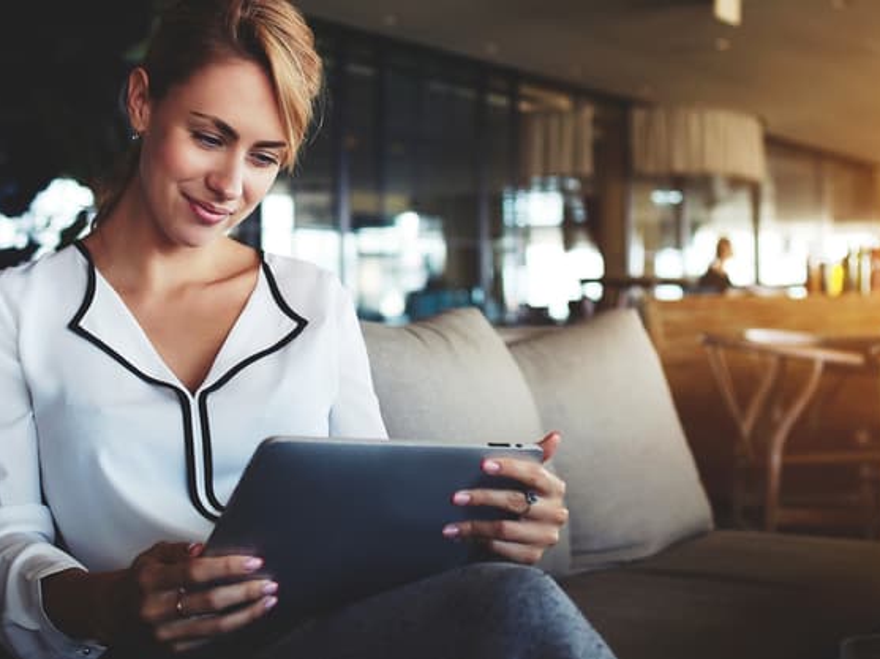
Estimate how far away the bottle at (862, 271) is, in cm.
473.0
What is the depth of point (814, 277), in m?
4.797
